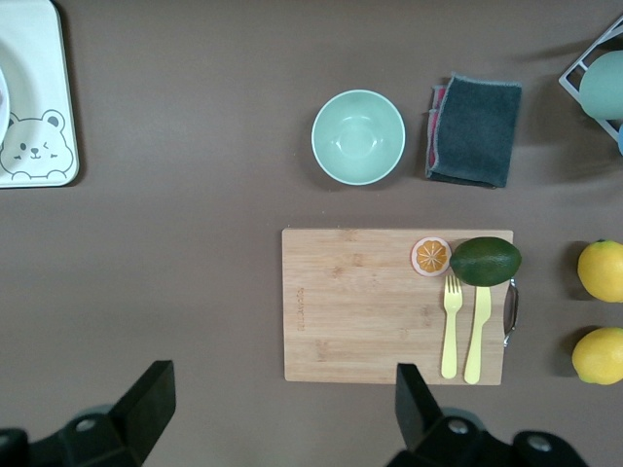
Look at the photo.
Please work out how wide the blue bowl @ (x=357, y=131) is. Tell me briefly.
Close to 121 mm.
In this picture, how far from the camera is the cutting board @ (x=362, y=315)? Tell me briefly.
About 566 mm from the camera.
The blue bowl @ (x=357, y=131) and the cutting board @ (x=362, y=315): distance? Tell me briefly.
roughly 269 mm
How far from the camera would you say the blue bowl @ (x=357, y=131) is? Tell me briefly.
Around 528 mm.
